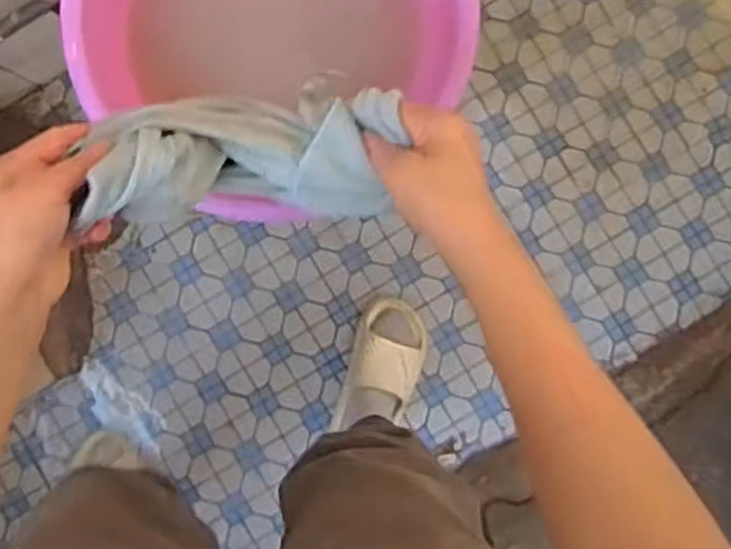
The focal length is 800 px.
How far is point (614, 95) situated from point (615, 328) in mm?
380

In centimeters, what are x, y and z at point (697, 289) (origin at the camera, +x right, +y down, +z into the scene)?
(53.6, 1.9, 135.4)

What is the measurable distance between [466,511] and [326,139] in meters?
0.430

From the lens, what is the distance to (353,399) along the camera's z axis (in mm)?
1284

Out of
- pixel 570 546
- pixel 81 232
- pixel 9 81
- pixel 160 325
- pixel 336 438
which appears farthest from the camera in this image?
pixel 160 325

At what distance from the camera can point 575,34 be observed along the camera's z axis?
131.9 cm

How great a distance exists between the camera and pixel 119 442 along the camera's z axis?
1331mm

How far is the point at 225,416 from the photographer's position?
1.335 meters

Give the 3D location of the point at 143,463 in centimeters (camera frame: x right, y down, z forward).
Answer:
(-36.7, 30.7, 133.7)

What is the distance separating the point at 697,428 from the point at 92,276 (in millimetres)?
989

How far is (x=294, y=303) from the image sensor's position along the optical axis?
4.352ft

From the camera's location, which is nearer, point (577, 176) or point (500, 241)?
point (500, 241)

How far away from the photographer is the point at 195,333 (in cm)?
132.9

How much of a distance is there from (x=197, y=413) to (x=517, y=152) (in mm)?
678

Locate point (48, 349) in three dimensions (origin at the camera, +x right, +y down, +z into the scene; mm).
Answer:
(-522, 121, 1303)

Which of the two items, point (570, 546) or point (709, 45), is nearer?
point (570, 546)

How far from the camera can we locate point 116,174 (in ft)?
1.495

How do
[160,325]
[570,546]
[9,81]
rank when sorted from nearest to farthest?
[570,546] → [9,81] → [160,325]

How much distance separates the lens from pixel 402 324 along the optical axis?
4.307 feet

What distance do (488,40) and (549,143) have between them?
0.197 metres

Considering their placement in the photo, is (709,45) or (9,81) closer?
(9,81)

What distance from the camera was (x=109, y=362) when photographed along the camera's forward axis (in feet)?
4.356

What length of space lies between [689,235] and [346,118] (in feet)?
3.274
